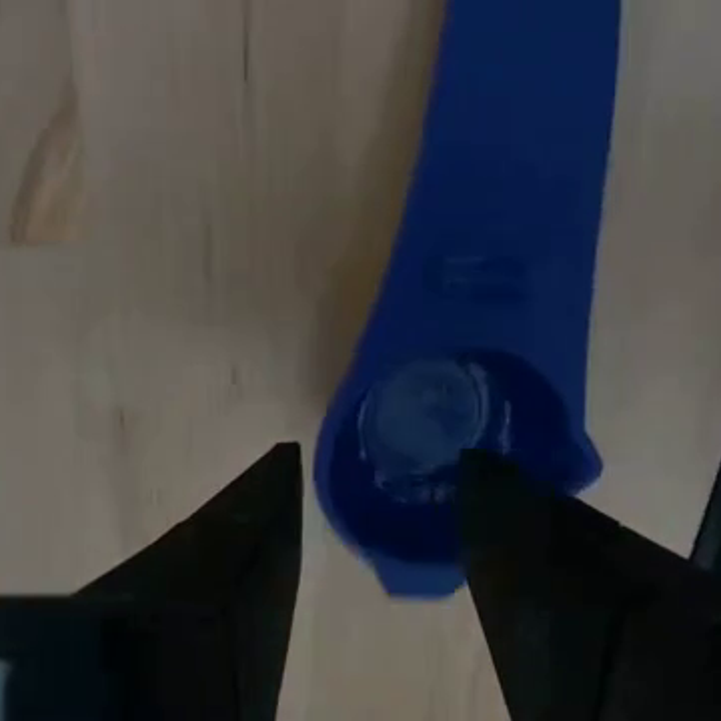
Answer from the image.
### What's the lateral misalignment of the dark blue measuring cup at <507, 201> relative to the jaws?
right 2.1 centimetres

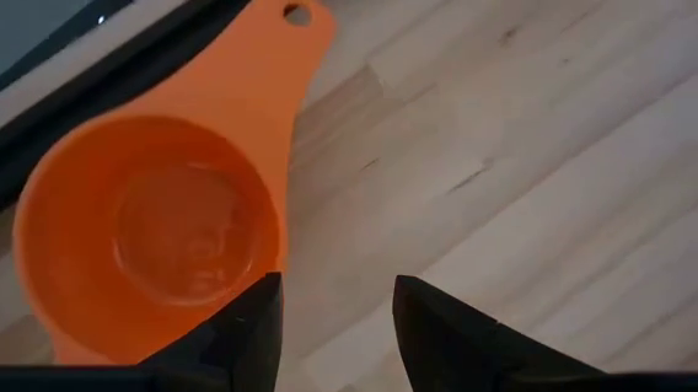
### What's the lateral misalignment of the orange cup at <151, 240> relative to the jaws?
left 7.6 centimetres

